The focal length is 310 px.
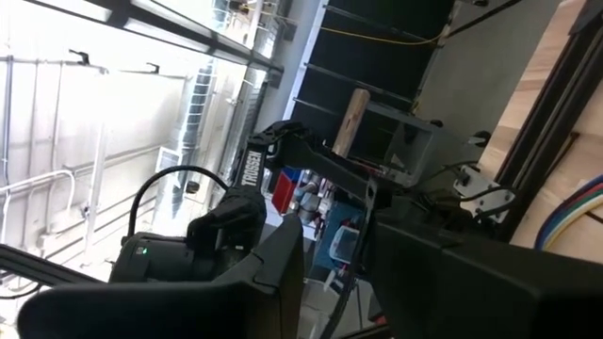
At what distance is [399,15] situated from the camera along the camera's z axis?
12.493 feet

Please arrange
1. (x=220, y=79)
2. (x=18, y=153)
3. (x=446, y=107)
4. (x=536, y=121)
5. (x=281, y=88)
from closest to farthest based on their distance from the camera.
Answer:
(x=536, y=121)
(x=18, y=153)
(x=446, y=107)
(x=220, y=79)
(x=281, y=88)

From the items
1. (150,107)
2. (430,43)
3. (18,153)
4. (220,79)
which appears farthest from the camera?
(220,79)

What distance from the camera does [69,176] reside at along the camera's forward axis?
107.18 inches

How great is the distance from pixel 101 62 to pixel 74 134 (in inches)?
26.09

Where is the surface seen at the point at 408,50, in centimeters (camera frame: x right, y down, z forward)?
(134.9, -154.6, 386.7)

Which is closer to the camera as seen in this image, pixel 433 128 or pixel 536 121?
pixel 536 121

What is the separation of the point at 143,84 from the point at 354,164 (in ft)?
10.86

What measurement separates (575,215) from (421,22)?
409.7 centimetres

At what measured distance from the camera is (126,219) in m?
3.72

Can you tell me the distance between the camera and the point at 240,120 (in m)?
4.74

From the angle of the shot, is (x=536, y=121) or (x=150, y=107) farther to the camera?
(x=150, y=107)

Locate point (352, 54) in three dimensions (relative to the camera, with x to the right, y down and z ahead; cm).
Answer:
(66.7, -155.9, 403.5)

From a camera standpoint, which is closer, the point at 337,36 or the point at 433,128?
the point at 433,128

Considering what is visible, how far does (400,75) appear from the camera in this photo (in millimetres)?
3951

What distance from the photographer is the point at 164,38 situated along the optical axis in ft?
6.61

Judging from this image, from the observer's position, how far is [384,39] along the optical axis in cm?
390.5

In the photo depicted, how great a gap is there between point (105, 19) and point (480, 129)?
8.161 ft

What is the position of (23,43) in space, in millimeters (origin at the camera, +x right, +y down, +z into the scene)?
(-1850, -845, 2000)

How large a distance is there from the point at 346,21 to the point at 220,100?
2039 millimetres

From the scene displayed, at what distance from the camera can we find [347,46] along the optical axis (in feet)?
13.23

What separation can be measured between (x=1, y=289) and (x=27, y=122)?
4.016 ft

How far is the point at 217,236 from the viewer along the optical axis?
309 mm
